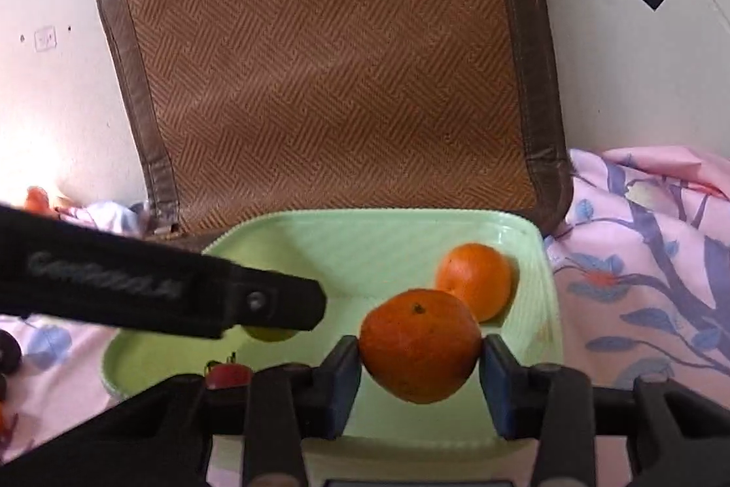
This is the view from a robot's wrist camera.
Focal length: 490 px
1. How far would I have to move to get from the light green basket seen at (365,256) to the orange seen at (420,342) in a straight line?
~6.3 inches.
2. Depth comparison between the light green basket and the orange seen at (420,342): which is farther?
The light green basket.
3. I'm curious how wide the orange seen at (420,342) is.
~1.3 inches.
